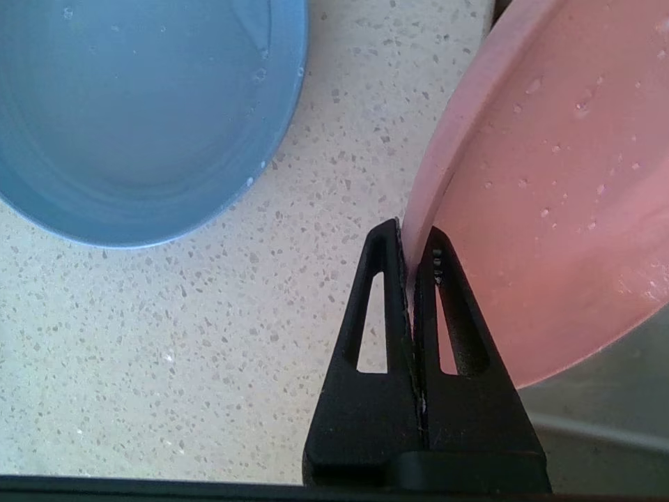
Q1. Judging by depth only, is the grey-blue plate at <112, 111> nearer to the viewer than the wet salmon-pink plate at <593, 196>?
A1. no

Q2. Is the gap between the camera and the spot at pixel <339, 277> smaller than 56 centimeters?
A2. yes

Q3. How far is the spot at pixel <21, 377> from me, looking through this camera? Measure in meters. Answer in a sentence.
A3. The distance between the lens and the spot at pixel <21, 377> is 0.286 meters.

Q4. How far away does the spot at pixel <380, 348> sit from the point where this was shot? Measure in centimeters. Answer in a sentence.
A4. In camera coordinates, the spot at pixel <380, 348> has a depth of 23.8 centimeters.

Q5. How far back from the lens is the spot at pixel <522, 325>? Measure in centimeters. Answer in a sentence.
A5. In this image, the depth of the spot at pixel <522, 325> is roughly 18.5 centimeters.

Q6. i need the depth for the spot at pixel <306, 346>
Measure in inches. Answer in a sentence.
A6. Looking through the camera, the spot at pixel <306, 346> is about 9.7 inches away.

